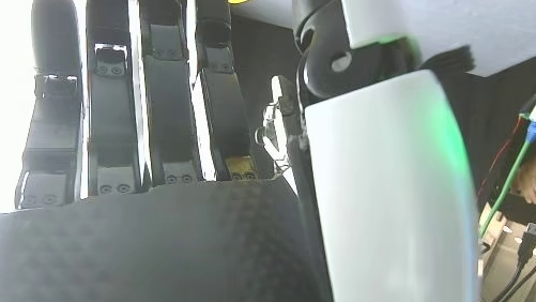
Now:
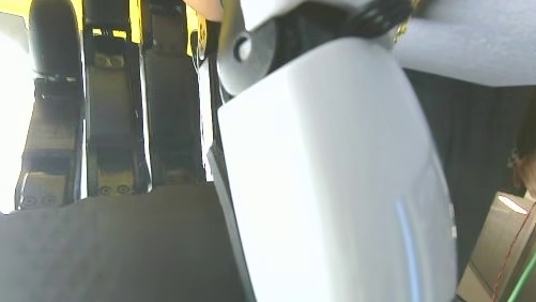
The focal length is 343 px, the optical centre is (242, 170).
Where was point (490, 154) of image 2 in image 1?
[489, 158]
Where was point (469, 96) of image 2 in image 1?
[469, 101]
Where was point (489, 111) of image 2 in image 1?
[488, 117]
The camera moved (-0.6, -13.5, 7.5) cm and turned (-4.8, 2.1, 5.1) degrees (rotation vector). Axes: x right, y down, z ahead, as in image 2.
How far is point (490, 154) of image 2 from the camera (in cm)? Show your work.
Match in image 1: (489, 158)
Lens distortion: too large to triangulate
Estimated depth ≈ 90.3 cm
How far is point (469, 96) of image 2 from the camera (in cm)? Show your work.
Match in image 1: (469, 101)
Lens distortion: too large to triangulate
Estimated depth ≈ 84.8 cm
